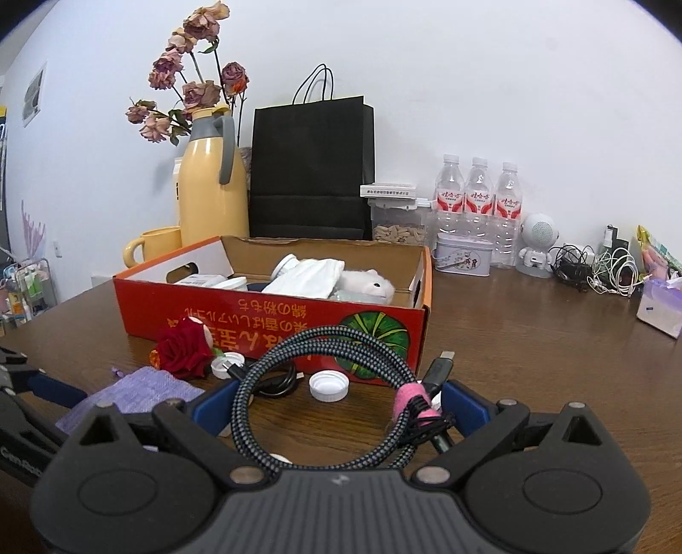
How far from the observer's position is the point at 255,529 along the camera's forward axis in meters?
0.040

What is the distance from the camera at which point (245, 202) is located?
0.576m

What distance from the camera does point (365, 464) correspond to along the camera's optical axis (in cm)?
10.9

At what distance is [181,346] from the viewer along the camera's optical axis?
238 mm

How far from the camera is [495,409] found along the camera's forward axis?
93 millimetres

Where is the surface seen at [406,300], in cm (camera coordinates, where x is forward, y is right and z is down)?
(41.8, 8.7, -0.9)

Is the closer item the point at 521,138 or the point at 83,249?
the point at 521,138

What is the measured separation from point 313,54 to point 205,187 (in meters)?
0.439

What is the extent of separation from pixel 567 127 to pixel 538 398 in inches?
25.31

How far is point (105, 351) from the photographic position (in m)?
0.281

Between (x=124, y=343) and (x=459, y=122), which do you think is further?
(x=459, y=122)

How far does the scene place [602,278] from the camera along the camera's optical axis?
1.662ft

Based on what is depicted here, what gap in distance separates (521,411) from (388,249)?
370 millimetres

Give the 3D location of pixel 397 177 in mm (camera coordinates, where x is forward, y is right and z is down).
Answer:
(656, 124, -287)

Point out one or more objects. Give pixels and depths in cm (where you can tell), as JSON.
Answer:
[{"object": "yellow jug", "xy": [211, 183], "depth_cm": 51.0}, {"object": "coiled braided cable", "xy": [324, 349]}, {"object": "pouch", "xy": [132, 394], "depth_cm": 20.4}]

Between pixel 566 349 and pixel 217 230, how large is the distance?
58.2 cm

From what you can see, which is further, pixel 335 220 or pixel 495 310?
pixel 335 220

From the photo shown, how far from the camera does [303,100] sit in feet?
2.096
